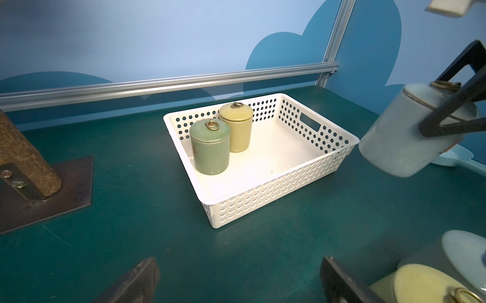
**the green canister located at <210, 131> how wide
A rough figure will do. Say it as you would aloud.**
seven centimetres

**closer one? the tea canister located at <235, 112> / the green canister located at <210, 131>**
the green canister

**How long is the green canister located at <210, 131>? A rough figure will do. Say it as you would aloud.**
ten centimetres

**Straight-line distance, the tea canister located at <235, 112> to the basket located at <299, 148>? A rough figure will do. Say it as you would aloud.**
eighteen centimetres

